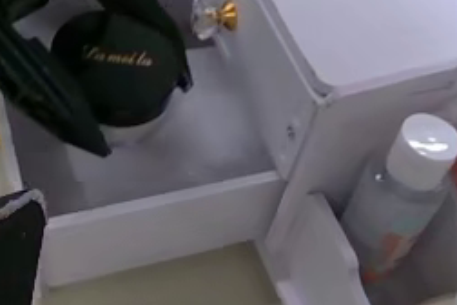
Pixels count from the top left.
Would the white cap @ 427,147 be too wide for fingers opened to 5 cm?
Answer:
No
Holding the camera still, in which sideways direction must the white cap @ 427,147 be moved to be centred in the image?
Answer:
left
